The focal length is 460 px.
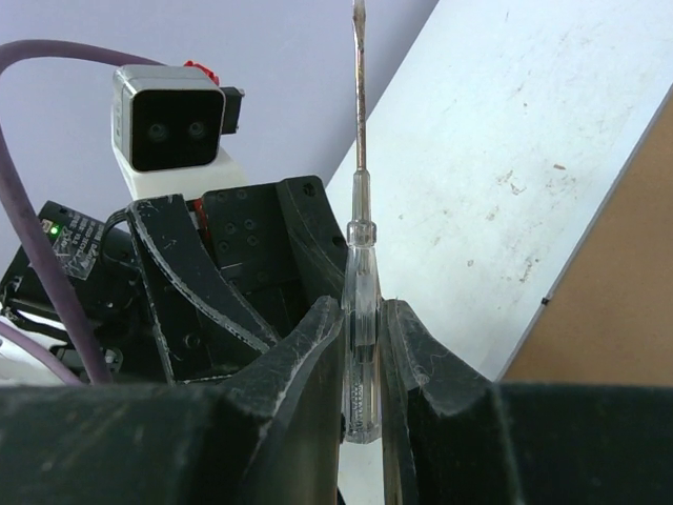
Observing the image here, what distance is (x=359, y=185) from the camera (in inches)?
5.89

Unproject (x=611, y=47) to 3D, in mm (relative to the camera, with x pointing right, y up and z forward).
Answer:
(236, 176, 370)

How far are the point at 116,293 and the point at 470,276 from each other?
27.5 centimetres

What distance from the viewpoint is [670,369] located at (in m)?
0.224

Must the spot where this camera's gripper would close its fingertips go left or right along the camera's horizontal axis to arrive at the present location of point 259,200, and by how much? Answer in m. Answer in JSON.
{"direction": "left", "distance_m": 0.046}

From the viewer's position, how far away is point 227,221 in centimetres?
21.6

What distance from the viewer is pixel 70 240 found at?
0.244m

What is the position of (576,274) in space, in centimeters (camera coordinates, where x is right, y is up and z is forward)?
(16.0, -1.4, 29.0)

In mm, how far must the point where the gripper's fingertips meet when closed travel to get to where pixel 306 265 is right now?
75

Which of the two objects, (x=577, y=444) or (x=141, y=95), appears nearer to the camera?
(x=577, y=444)

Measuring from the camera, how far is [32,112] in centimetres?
59.9

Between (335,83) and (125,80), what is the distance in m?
0.559

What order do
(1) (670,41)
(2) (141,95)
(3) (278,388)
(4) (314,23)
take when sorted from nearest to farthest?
1. (3) (278,388)
2. (2) (141,95)
3. (1) (670,41)
4. (4) (314,23)

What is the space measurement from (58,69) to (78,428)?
0.693m

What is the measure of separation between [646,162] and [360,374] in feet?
0.862

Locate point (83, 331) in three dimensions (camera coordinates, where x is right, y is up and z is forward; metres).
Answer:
(-0.106, -0.033, 0.199)

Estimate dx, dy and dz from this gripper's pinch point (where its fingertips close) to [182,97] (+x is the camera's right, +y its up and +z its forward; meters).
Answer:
(-0.076, 0.086, 0.057)

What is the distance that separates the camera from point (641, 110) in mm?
297

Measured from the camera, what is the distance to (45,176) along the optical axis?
2.059 feet

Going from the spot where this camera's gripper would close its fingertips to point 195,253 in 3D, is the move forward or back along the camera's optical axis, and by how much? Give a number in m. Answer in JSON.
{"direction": "forward", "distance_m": 0.037}

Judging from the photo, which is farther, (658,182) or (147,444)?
(658,182)

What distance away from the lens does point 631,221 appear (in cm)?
27.3

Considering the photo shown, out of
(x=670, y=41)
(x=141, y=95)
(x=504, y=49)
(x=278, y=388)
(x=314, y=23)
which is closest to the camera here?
(x=278, y=388)

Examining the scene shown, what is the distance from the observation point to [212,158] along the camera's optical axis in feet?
0.774

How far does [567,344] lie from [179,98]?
0.258m

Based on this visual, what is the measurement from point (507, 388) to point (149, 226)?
176 millimetres

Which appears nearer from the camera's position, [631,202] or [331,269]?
[331,269]
